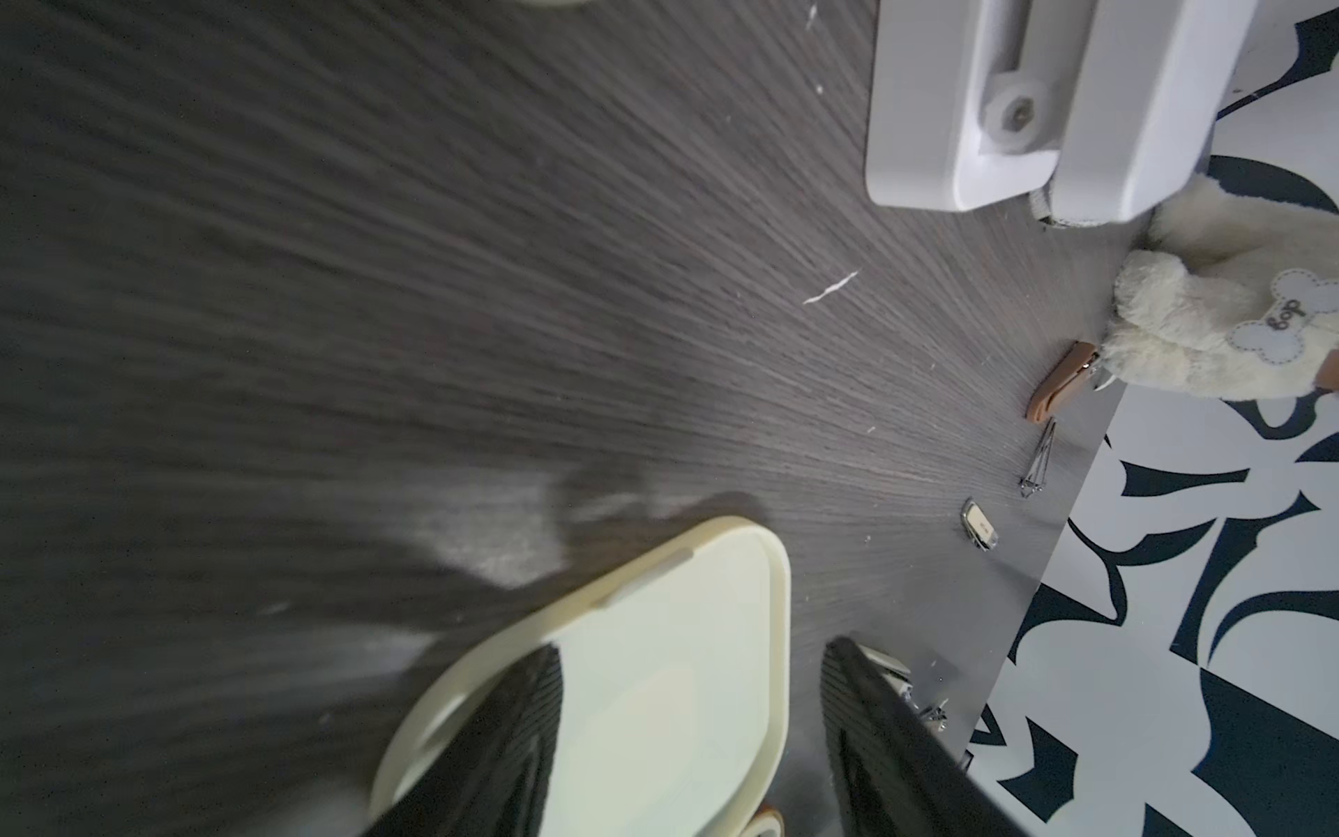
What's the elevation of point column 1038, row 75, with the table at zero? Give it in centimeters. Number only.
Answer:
3.1
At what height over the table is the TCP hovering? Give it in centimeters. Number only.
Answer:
2.0
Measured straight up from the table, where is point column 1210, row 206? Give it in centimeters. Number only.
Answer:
3.0
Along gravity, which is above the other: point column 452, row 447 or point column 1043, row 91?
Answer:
point column 1043, row 91
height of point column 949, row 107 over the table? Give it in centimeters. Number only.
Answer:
1.8
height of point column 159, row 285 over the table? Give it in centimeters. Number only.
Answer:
0.0
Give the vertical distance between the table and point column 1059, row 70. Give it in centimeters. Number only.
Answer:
3.5
